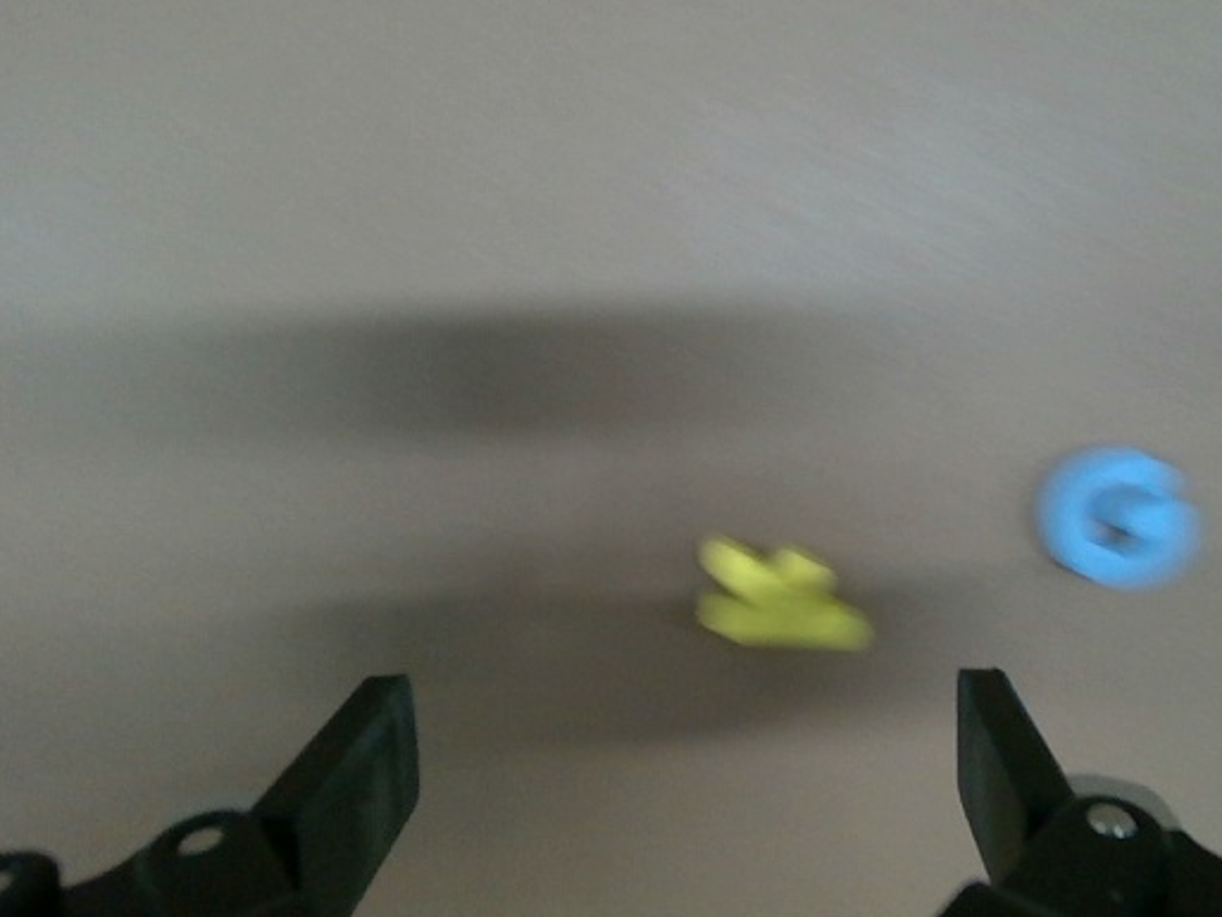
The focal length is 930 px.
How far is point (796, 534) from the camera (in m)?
0.220
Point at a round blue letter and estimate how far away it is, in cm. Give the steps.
Pixel: (1120, 515)
Endpoints: (1037, 518), (1199, 518)
Apparent span = 1199 - 1037 = 162 px
True span ≈ 4.0 cm
Depth = focal length * true span / apparent span = 930 * 4.0 / 162 = 23.0 cm
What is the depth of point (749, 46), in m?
0.210
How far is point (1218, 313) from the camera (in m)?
0.219
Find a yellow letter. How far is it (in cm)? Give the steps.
Pixel: (782, 596)
Endpoints: (783, 646), (788, 546)
Apparent span = sqrt((788 - 783)^2 + (646 - 546)^2) = 100 px
True span ≈ 2.4 cm
Depth = focal length * true span / apparent span = 930 * 2.4 / 100 = 22.3 cm
